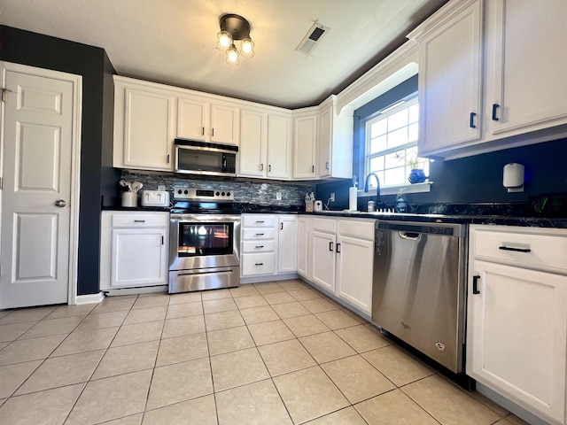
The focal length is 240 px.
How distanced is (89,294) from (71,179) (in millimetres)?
1097

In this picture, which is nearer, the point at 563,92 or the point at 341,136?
the point at 563,92

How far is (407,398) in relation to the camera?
1.17 metres

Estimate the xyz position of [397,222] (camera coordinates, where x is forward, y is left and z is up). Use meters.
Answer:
(1.58, -0.77, -0.07)

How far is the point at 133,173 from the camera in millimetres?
2971

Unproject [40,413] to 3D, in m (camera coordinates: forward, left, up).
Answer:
(1.03, 1.07, -0.88)

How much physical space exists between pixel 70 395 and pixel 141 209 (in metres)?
1.67

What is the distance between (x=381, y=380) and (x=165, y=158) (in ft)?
9.58

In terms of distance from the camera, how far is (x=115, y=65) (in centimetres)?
257

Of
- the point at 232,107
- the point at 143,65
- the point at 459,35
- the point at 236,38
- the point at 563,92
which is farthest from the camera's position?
the point at 232,107

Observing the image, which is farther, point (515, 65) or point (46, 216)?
point (46, 216)

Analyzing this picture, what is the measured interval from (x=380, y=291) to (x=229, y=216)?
180 cm

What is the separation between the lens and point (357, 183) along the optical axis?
300 centimetres

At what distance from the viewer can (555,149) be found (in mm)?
1340

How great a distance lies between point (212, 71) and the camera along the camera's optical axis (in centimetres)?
261

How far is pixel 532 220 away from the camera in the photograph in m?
0.98

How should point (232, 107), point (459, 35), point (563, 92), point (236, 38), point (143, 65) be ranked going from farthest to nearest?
point (232, 107) → point (143, 65) → point (236, 38) → point (459, 35) → point (563, 92)

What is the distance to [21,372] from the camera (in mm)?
1290

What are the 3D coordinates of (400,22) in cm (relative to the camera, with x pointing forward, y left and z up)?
(189, -94, 152)

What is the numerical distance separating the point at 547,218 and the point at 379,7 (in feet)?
5.81

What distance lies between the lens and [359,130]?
3006mm

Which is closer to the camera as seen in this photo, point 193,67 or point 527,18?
point 527,18

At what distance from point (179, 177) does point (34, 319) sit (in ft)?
6.28
